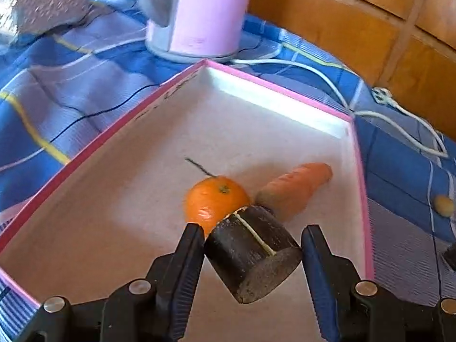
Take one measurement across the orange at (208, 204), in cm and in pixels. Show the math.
Real size ≈ 3.7 cm
Edge pixels: (186, 221), (237, 183)
Apparent size = √((237 − 186)² + (221 − 183)²) = 64 px
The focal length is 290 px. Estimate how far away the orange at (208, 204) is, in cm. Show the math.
Distance = focal length × real size ÷ apparent size = 290 × 3.7 ÷ 64 = 16.8 cm
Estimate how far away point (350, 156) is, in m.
0.271
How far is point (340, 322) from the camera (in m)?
0.067
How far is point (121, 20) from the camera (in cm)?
46.2
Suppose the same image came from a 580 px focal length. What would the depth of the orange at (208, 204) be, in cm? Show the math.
Distance = focal length × real size ÷ apparent size = 580 × 3.7 ÷ 64 = 33.5 cm
